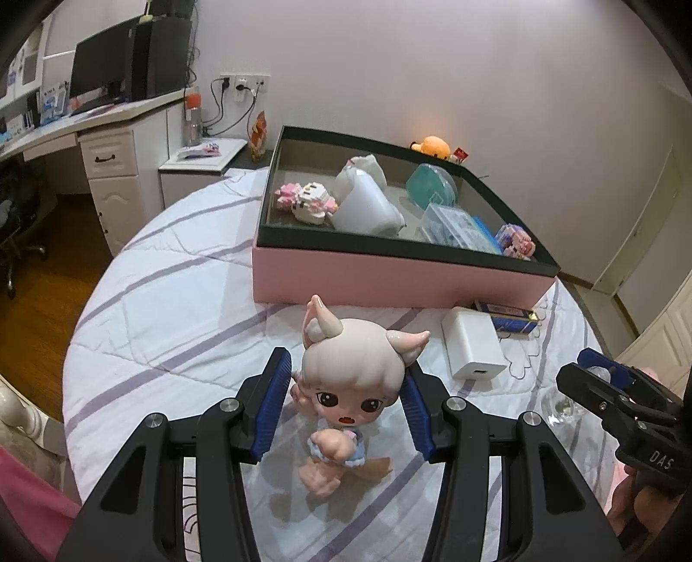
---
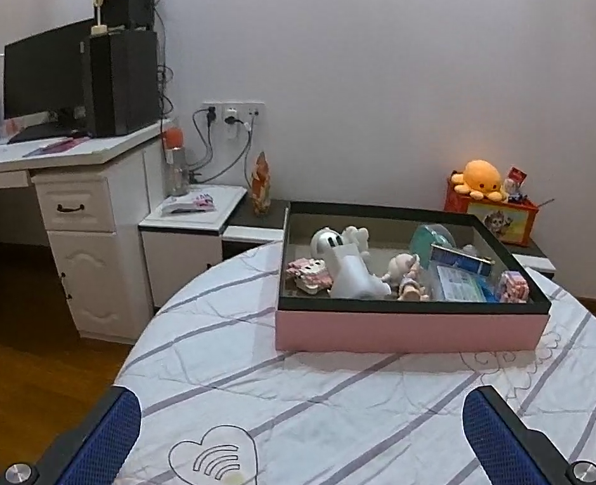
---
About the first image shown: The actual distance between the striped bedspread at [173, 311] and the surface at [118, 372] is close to 6 cm.
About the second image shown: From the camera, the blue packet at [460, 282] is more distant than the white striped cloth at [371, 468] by 17 cm.
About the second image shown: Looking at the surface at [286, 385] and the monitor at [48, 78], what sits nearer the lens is the surface at [286, 385].
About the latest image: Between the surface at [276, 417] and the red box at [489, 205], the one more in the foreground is the surface at [276, 417].
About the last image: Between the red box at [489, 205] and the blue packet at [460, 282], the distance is 103 cm.
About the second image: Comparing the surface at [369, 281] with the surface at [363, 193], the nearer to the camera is the surface at [369, 281].
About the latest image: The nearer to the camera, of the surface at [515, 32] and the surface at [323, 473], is the surface at [323, 473].
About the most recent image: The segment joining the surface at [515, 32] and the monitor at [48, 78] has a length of 186 cm.
